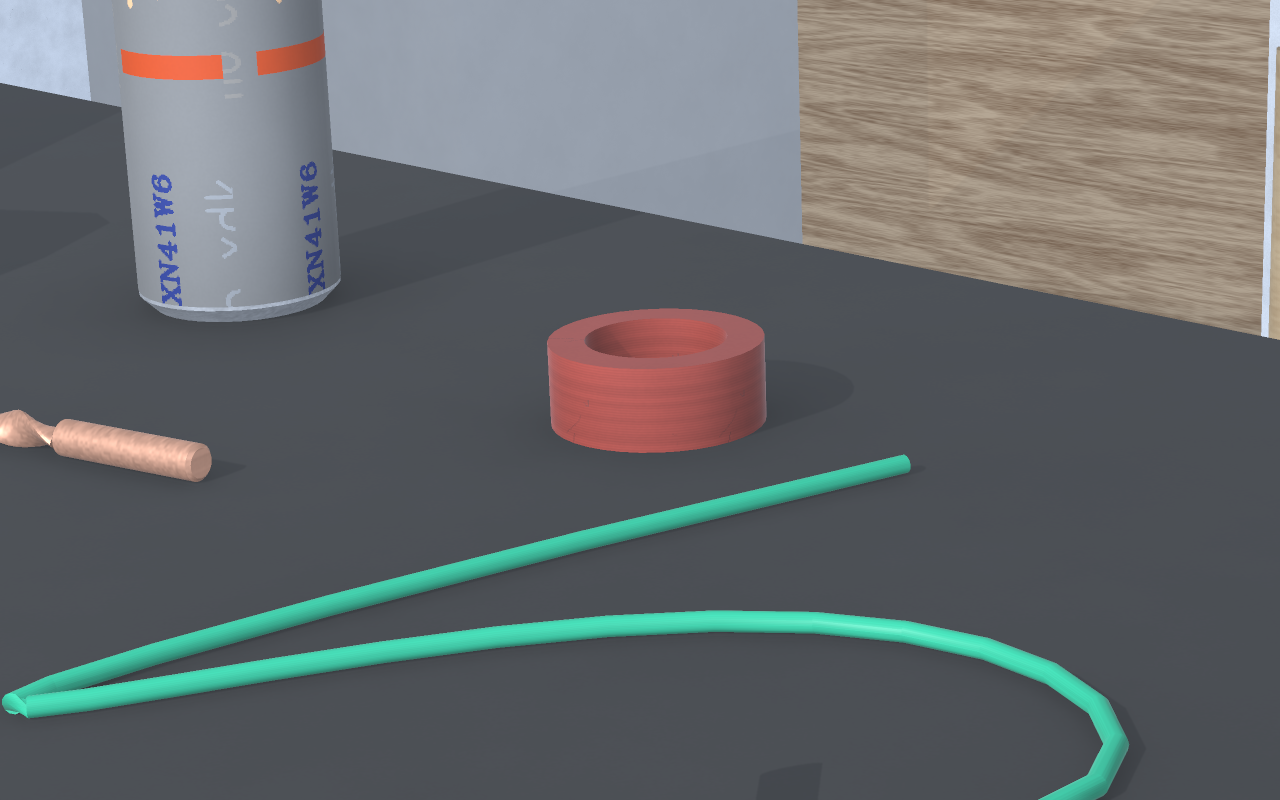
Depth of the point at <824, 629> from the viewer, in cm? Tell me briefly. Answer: The point at <824, 629> sits about 52.0 centimeters away.
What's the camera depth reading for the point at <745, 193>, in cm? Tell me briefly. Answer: That's 350.2 centimeters.
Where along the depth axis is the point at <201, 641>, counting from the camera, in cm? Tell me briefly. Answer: Approximately 52.3 centimeters.
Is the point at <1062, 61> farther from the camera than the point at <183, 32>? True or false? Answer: True.
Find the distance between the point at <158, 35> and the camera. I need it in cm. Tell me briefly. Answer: That's 71.9 centimeters.
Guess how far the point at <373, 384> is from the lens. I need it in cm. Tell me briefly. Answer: Around 68.4 centimeters.
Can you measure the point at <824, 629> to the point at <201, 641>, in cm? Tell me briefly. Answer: approx 11.3 centimeters
